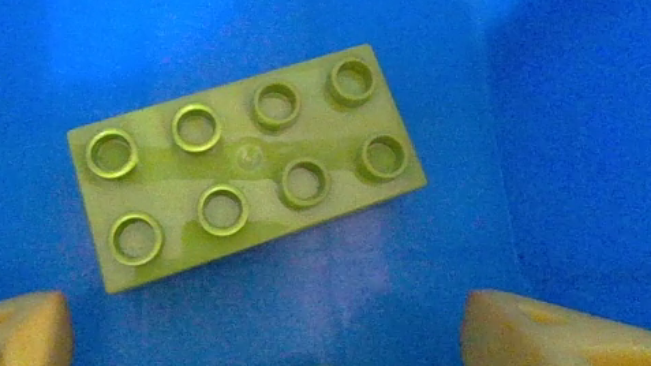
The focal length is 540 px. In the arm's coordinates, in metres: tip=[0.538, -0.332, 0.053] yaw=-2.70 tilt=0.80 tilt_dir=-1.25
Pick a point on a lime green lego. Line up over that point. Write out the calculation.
Lime green lego: pixel (206, 175)
Spot straight below the gripper: (253, 319)
Gap right in the picture ≈ -0.011 m
Gap up in the picture ≈ 0.026 m
Picture right, in the arm's axes = (cos(yaw), sin(yaw)) = (cos(-2.70), sin(-2.70)) = (-0.904, -0.427)
Picture up, in the arm's axes = (-sin(yaw), cos(yaw)) = (0.427, -0.904)
Move = gap right × picture right + gap up × picture up = -0.011 × (-0.904, -0.427) + 0.026 × (0.427, -0.904) = (0.021, -0.019) m
New position = tip + move = (0.538, -0.332) + (0.021, -0.019) = (0.559, -0.351) m
Distance to move = √(0.021² + (-0.019)²) = 0.028 m
Lined up already (within 0.02 m)? 0.028 ≥ 0.02, so no
